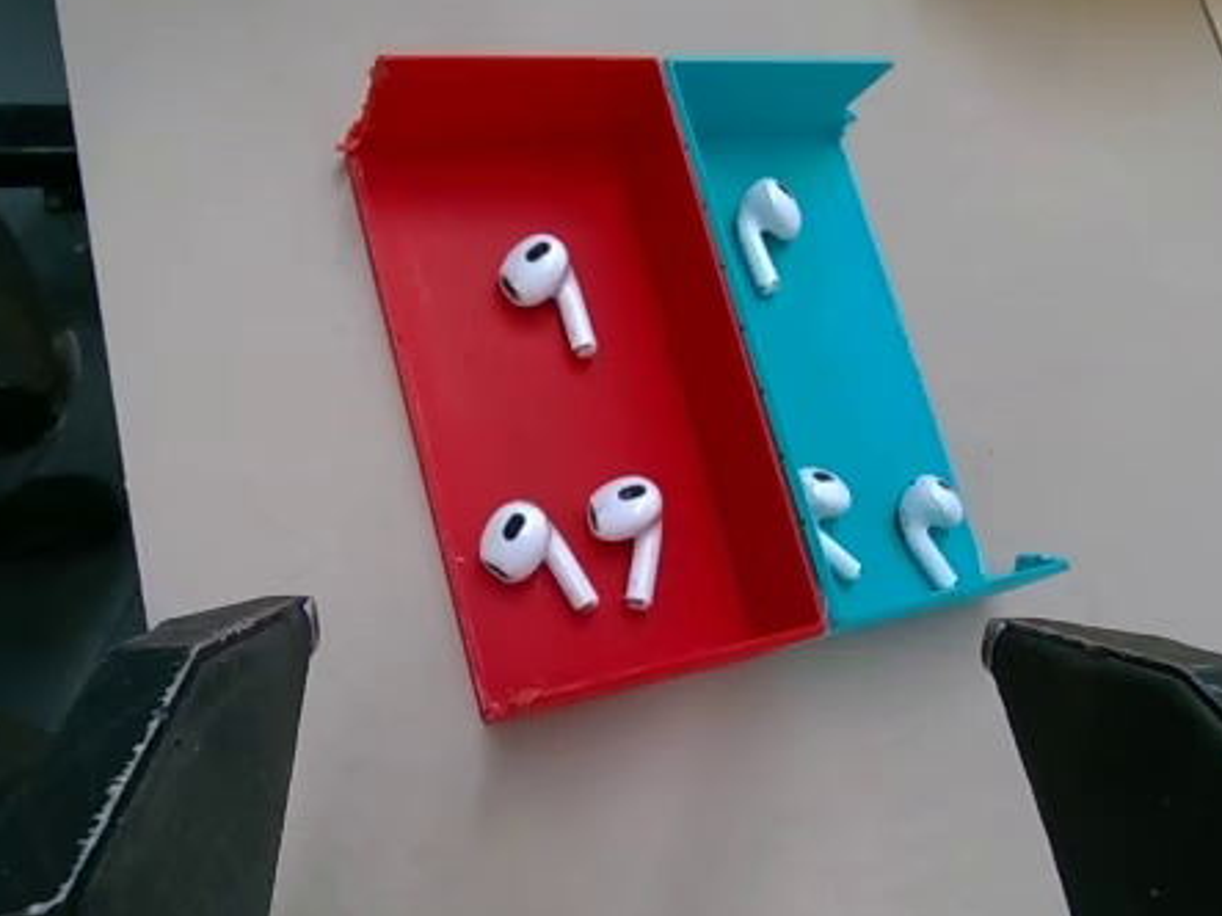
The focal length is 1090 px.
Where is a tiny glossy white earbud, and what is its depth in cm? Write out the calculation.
Pixel: (770, 208)
Opposite edges: (769, 180), (769, 293)
Apparent span = 293 − 180 = 113 px
True span ≈ 3.0 cm
Depth = focal length × true span / apparent span = 1090 × 3.0 / 113 = 28.9 cm
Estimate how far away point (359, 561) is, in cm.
24.2
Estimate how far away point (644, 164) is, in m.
0.281
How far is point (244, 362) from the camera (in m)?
0.246
